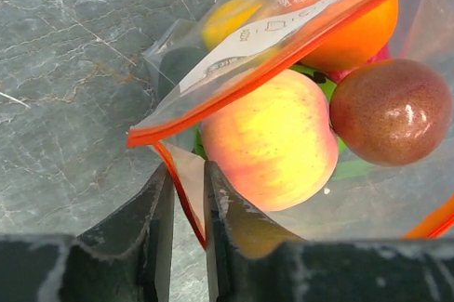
the brown ball at 393,106 width (real): 5.4 cm.
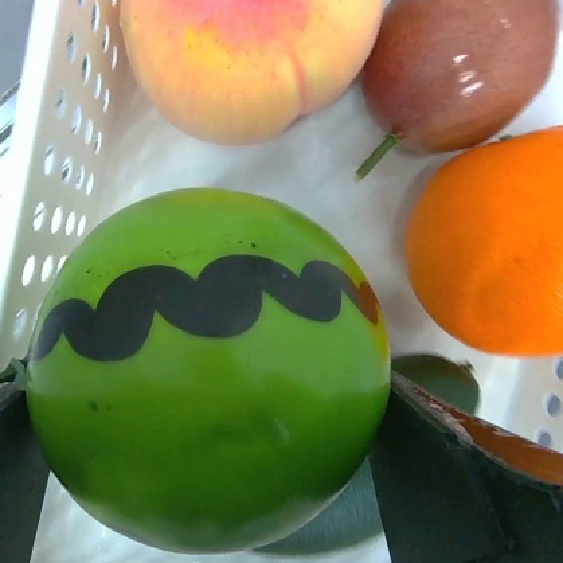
the lime green fruit at 204,409 width (real): 7.0 cm.
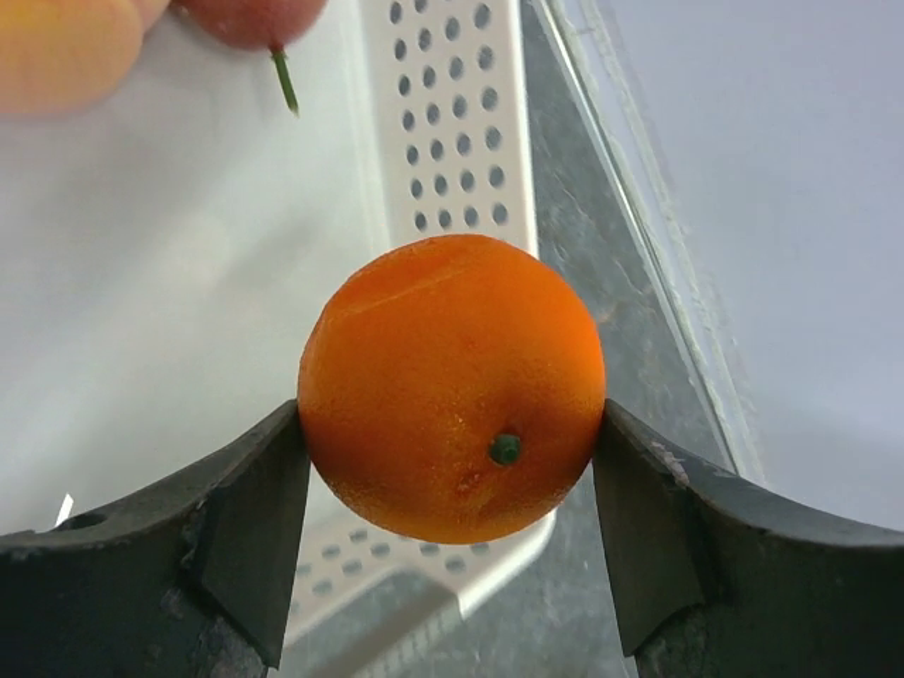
the orange toy fruit at 454,373 width (real): 6.8 cm.
